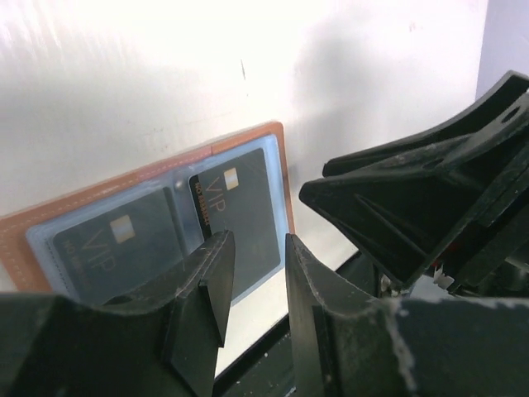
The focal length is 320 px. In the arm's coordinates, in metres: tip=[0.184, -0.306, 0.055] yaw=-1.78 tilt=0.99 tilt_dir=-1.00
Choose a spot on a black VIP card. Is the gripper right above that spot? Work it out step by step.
Black VIP card: at (230, 192)
Spot straight below the gripper: (206, 217)
Offset right in the image ~ 0.017 m
Offset up in the image ~ 0.011 m
Image right, in the arm's axes = (cos(yaw), sin(yaw)) = (cos(-1.78), sin(-1.78)) = (-0.208, -0.978)
Image up, in the arm's axes = (-sin(yaw), cos(yaw)) = (0.978, -0.208)
Move = offset right * image right + offset up * image up = 0.017 * (-0.208, -0.978) + 0.011 * (0.978, -0.208) = (0.007, -0.019) m
Goal = tip + move = (0.184, -0.306) + (0.007, -0.019) = (0.191, -0.325) m
Length of the move = sqrt(0.007**2 + (-0.019)**2) = 0.02025 m
Lined up (within 0.02 m)? 0.02025 >= 0.02, so no
